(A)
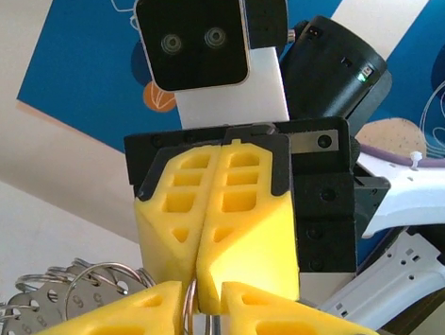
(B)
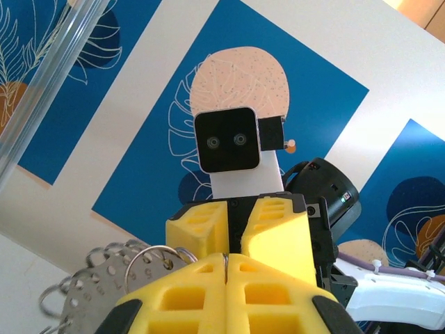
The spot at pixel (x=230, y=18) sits 64 centimeters from the camera.
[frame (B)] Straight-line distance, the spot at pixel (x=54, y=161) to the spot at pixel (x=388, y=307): 72 centimeters.
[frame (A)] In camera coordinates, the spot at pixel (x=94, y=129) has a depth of 68 centimeters.
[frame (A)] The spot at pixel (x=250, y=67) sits 16 centimeters from the camera.
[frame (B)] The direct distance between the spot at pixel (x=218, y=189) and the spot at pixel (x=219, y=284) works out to 13 centimeters.
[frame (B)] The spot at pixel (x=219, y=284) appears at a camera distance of 7 centimeters.
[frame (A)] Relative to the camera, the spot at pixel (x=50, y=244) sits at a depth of 58 centimeters.
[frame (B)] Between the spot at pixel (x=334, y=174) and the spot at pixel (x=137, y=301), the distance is 21 centimeters.
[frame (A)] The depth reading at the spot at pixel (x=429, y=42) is 64 centimeters.
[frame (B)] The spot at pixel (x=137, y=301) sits 6 centimeters from the camera.
